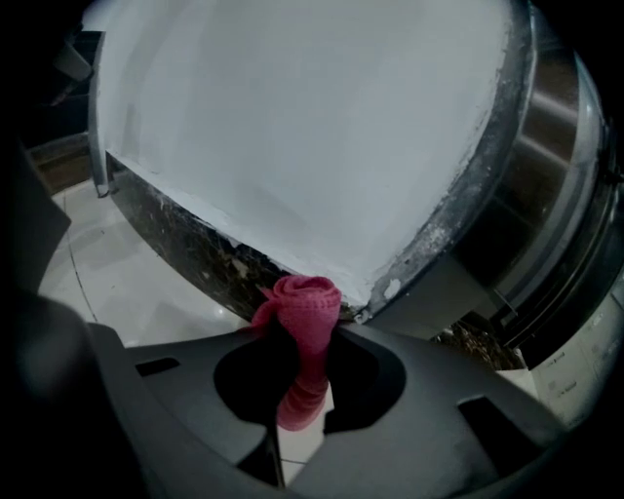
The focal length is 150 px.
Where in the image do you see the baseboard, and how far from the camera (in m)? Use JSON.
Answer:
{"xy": [190, 244], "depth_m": 0.147}

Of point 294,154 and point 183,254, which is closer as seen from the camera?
point 294,154

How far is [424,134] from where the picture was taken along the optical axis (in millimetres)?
65

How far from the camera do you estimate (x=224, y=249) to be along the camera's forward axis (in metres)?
0.133

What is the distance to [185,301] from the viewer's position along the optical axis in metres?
0.219

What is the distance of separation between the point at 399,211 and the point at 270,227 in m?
0.102

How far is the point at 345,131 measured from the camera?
0.077 m

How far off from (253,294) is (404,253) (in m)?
0.157

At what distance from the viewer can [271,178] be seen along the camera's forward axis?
103 millimetres

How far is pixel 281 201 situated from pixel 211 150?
8.2 cm

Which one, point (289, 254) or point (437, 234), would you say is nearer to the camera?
point (437, 234)

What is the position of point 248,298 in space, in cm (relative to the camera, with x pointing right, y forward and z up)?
(-7.8, 16.4, -6.4)

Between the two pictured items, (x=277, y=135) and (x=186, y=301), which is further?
(x=186, y=301)

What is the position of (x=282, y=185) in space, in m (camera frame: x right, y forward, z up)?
(-0.023, 0.104, 0.045)

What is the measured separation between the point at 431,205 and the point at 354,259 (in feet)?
0.235

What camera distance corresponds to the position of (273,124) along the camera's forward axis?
0.083 m

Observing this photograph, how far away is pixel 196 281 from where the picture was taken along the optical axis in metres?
0.193

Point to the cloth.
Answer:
[304,298]

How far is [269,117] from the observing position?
0.081 metres
